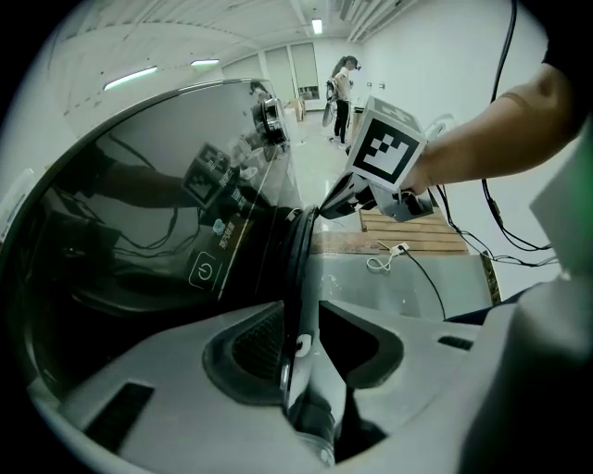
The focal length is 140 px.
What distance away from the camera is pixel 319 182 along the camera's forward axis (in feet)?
5.718

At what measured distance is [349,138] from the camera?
87.17 inches

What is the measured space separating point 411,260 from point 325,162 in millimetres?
1823

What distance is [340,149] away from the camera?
2.215m

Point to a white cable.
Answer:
[373,268]

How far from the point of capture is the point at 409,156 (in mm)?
103

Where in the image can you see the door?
(298,249)

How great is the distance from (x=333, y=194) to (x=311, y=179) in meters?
1.700

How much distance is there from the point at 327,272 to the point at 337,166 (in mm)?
1708

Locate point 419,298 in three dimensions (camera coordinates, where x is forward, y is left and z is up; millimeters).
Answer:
(632, -707, -378)

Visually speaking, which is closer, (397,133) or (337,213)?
(397,133)

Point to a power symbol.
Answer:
[203,270]

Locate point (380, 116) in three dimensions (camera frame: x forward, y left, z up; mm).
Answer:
(90, -71, 104)

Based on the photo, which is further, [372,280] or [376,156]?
[372,280]

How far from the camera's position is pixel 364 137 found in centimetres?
11.0

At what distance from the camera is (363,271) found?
0.794 metres

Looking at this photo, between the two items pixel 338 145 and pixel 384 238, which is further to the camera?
pixel 338 145

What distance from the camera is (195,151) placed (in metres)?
0.068

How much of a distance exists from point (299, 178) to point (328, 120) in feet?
4.339

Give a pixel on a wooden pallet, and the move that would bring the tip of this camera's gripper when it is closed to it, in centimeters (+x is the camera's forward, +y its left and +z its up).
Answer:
(417, 230), offset (88.4, -100.7, 8.5)

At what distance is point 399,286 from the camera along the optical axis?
698 millimetres
